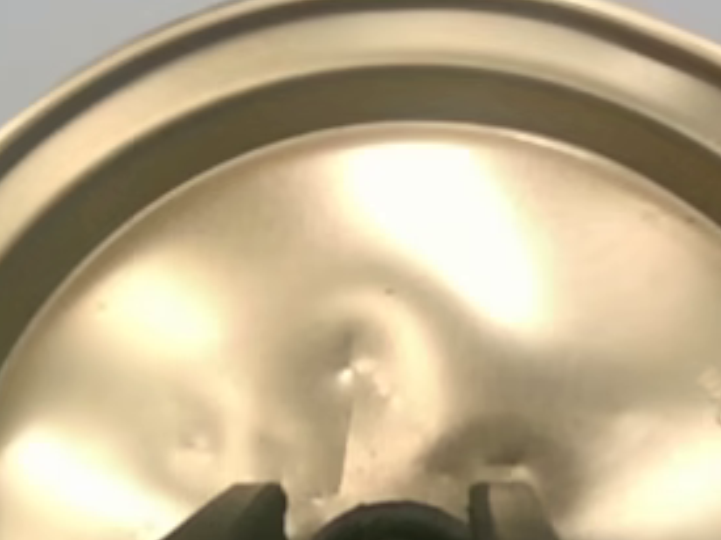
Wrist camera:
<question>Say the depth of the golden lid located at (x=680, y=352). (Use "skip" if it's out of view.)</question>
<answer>14.0 centimetres.</answer>
